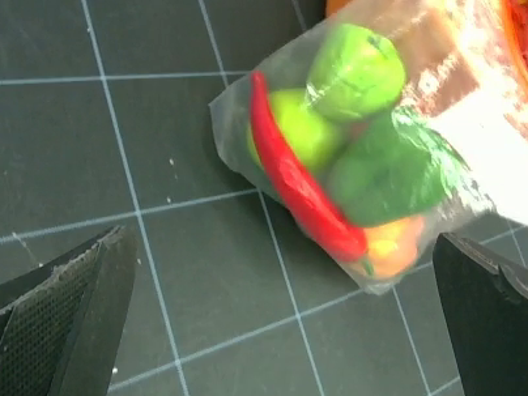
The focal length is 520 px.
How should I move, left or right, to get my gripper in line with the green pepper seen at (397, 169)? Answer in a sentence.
To center on the green pepper seen at (397, 169), the arm must translate right.
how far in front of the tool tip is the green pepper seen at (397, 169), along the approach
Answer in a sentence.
Measured along the approach axis, the fingertips are short of the green pepper seen at (397, 169) by 137 mm.
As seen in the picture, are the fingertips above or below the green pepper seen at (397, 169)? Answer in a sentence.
The fingertips appear below the green pepper seen at (397, 169) in the picture.
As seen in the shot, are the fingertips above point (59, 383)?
Yes.
